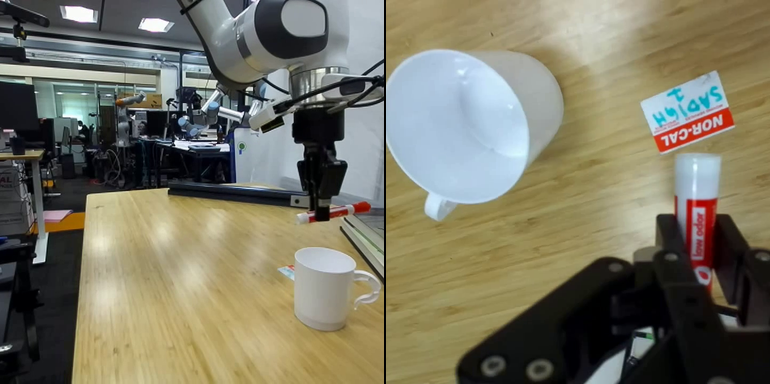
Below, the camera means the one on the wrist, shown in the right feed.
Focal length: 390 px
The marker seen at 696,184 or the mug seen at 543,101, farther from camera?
mug
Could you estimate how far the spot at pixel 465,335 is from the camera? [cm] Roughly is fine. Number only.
36
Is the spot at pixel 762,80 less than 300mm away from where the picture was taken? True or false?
True
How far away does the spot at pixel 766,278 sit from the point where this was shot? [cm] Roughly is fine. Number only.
11
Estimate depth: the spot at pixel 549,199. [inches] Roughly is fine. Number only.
12
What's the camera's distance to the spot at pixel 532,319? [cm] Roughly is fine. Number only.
10
